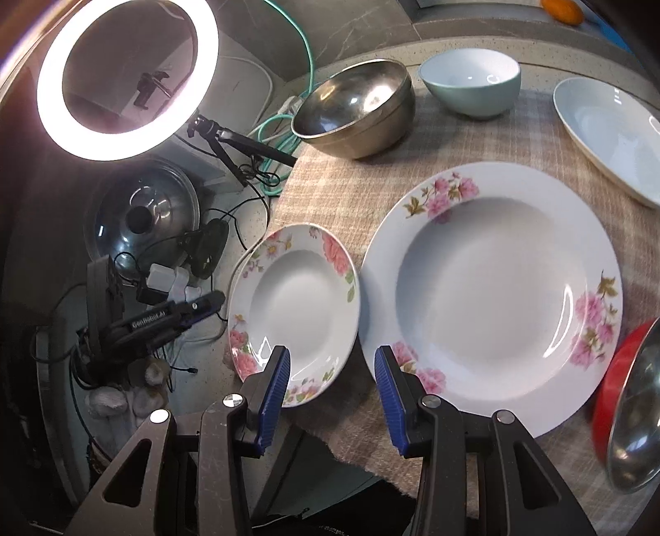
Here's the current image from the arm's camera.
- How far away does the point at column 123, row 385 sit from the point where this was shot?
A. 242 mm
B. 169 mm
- B
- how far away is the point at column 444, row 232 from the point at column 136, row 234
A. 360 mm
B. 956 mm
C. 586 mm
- C
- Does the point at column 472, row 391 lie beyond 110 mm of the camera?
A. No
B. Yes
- B
